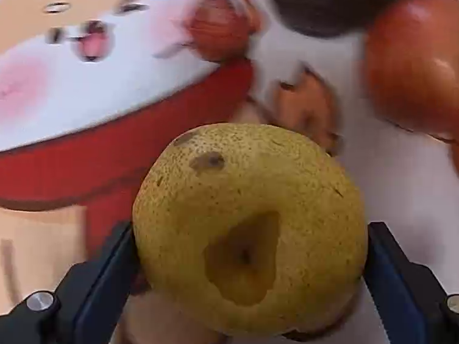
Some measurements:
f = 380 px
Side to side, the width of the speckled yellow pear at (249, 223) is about 6.4 cm.
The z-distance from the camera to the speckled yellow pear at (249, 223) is 9.3 cm.
